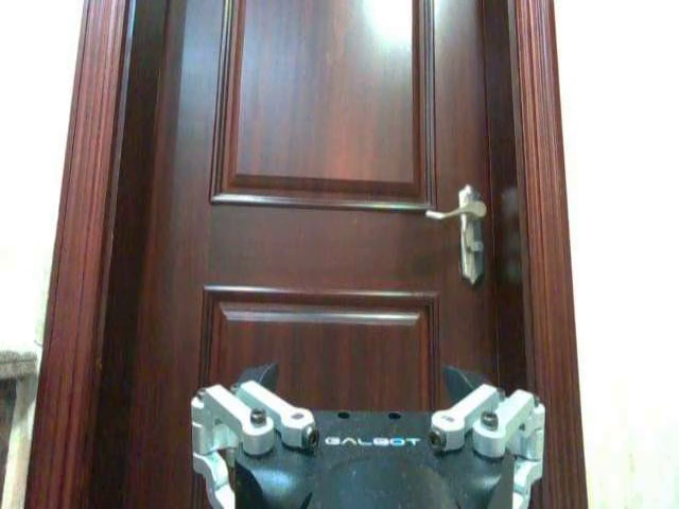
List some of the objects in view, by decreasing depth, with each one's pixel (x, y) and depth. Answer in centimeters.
brown wooden door: [303, 147], 69.4 cm
silver door handle: [470, 211], 66.0 cm

